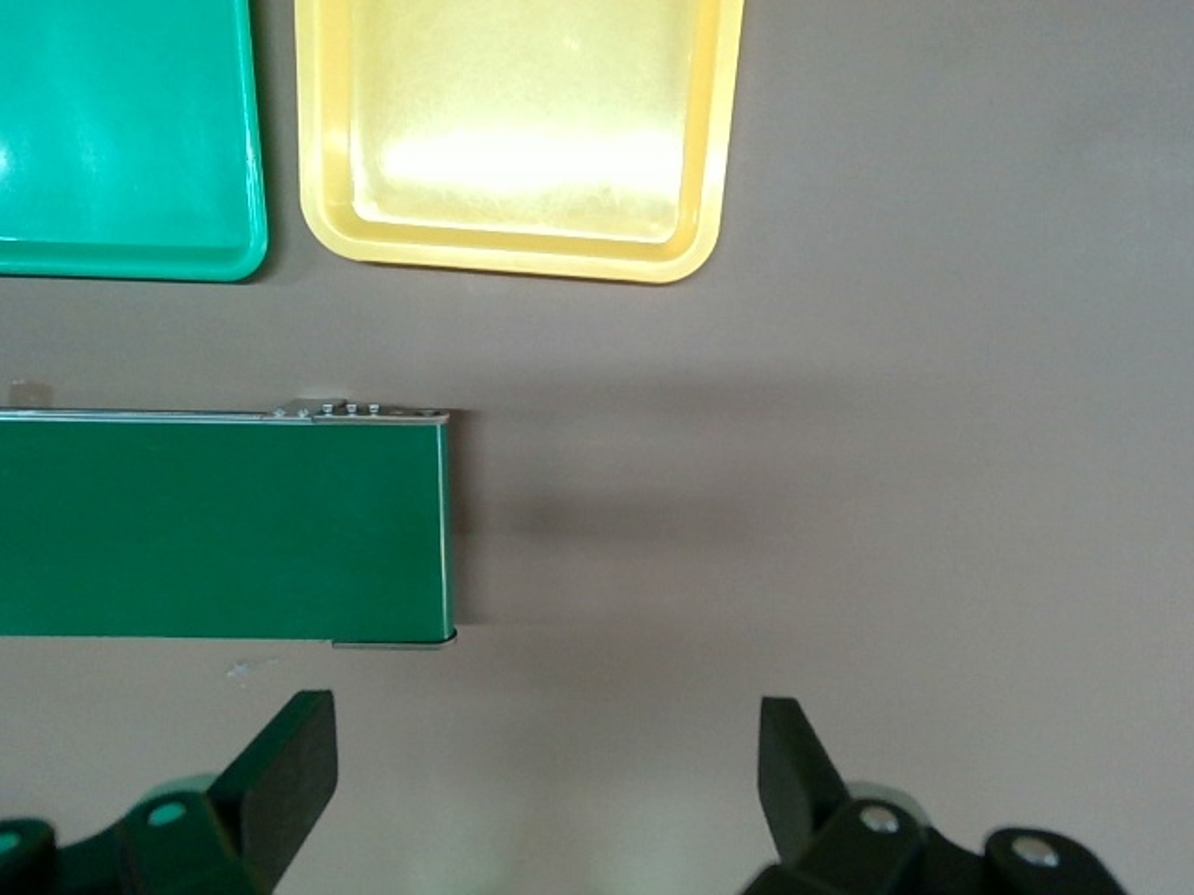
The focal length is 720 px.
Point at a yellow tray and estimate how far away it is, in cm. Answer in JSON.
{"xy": [482, 135], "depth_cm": 46.6}
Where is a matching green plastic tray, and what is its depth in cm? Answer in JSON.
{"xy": [131, 140], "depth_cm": 46.5}
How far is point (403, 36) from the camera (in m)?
0.451
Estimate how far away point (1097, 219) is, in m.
0.481
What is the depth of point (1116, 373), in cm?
50.9
